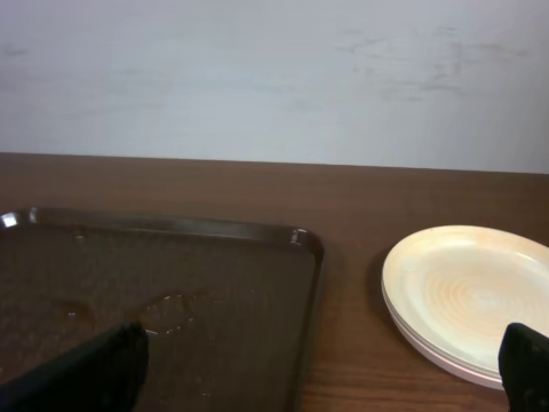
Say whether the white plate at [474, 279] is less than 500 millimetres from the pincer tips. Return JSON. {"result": true}
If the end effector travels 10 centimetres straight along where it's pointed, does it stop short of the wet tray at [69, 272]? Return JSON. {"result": true}
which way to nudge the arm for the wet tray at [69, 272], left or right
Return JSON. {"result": "left"}
